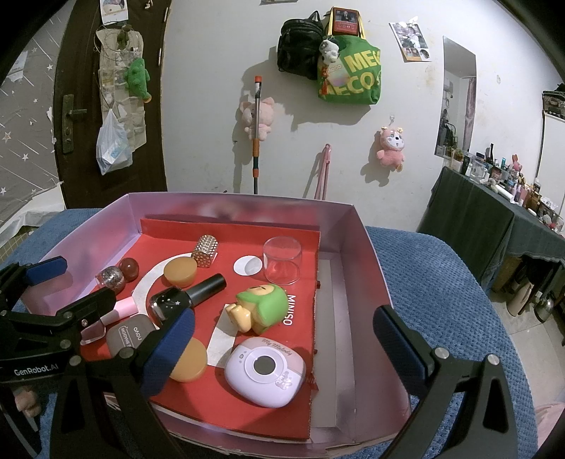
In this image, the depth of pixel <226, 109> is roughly 1.043m.
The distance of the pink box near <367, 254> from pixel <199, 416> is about 0.175m.
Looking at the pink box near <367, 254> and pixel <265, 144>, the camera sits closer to the pink box near <367, 254>.
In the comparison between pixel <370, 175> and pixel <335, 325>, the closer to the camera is pixel <335, 325>.
